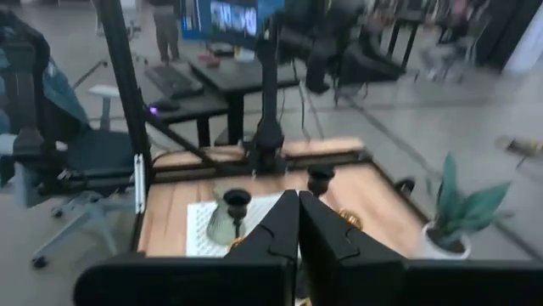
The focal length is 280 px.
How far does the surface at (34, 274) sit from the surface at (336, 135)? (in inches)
That's roughly 106.4 in.
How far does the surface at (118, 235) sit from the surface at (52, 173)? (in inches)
That's roughly 44.6 in.
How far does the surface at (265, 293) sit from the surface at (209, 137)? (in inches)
That's roughly 74.9 in.
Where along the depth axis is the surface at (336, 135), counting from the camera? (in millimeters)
Looks like 3074 mm.
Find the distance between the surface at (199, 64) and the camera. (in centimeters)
142.9 cm.
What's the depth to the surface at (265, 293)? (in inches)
I'd say 1.4 in.
